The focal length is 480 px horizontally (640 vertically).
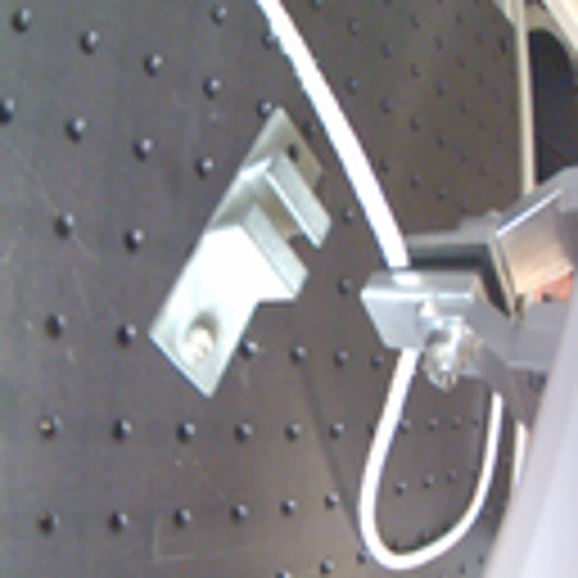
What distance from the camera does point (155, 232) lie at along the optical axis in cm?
16.2

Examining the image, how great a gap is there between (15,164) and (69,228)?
23 mm

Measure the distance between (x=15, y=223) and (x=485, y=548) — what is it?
0.309 meters

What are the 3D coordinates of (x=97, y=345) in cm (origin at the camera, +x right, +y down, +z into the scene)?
(-6.2, 1.3, 14.9)

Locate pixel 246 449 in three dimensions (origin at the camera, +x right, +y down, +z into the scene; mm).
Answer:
(-16, 46, 182)

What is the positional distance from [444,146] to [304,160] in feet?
0.364

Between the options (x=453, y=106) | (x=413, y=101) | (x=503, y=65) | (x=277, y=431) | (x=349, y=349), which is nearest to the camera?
(x=277, y=431)

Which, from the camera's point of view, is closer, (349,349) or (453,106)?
(349,349)

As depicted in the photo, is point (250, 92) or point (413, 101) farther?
point (413, 101)

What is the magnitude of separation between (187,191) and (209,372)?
50mm

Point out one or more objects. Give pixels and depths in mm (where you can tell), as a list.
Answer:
- grey metal fixture (237,237): 156 mm
- cable (340,146)

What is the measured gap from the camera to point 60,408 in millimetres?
141

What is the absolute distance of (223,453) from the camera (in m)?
0.176

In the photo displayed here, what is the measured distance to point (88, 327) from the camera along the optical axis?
0.484 ft

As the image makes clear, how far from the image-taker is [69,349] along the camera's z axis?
0.144m

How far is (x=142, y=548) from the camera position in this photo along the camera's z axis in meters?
0.156

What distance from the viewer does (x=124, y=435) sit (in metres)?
0.154

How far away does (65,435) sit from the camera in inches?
5.58
